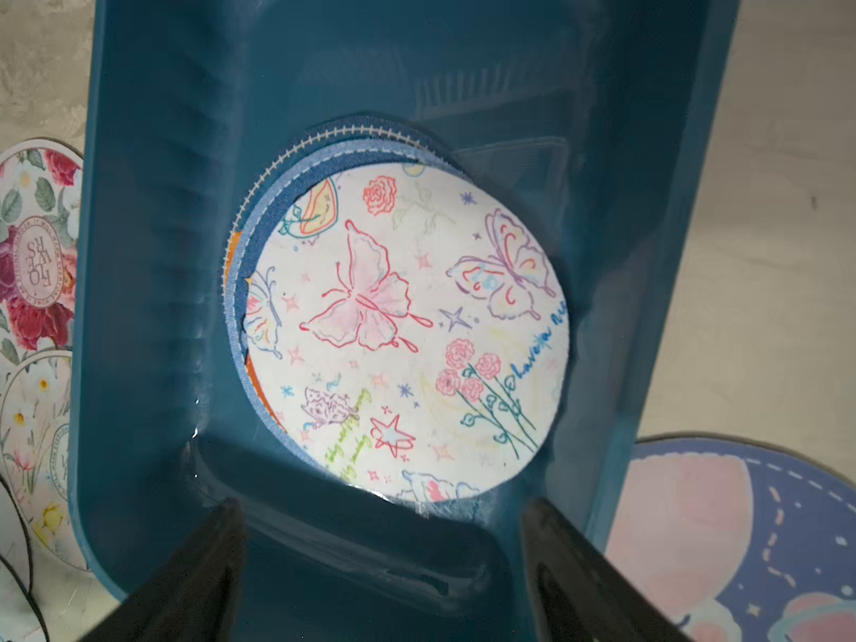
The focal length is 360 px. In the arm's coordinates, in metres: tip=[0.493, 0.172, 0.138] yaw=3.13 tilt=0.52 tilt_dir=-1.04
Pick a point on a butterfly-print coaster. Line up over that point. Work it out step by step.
Butterfly-print coaster: pixel (404, 333)
Spot straight below the gripper: (441, 412)
Gap right in the image ~ -0.021 m
Gap up in the image ~ 0.041 m
Image right, in the arm's axes = (cos(yaw), sin(yaw)) = (cos(3.13), sin(3.13)) = (-1.000, 0.012)
Image up, in the arm's axes = (-sin(yaw), cos(yaw)) = (-0.012, -1.000)
Move = gap right * image right + gap up * image up = -0.021 * (-1.000, 0.012) + 0.041 * (-0.012, -1.000) = (0.021, -0.041) m
Target = tip + move = (0.493, 0.172) + (0.021, -0.041) = (0.514, 0.131) m
Length of the move = sqrt(0.021**2 + (-0.041)**2) = 0.046 m
Lined up already (within 0.02 m)? 0.046 >= 0.02, so no
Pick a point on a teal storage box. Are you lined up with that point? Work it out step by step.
Teal storage box: pixel (142, 290)
Spot straight below the gripper: (441, 412)
Gap right in the image ~ -0.169 m
Gap up in the image ~ 0.062 m
Image right, in the arm's axes = (cos(yaw), sin(yaw)) = (cos(3.13), sin(3.13)) = (-1.000, 0.012)
Image up, in the arm's axes = (-sin(yaw), cos(yaw)) = (-0.012, -1.000)
Move = gap right * image right + gap up * image up = -0.169 * (-1.000, 0.012) + 0.062 * (-0.012, -1.000) = (0.168, -0.064) m
Target = tip + move = (0.493, 0.172) + (0.168, -0.064) = (0.661, 0.108) m
Length of the move = sqrt(0.168**2 + (-0.064)**2) = 0.180 m
Lined up (within 0.02 m)? 0.180 >= 0.02, so no
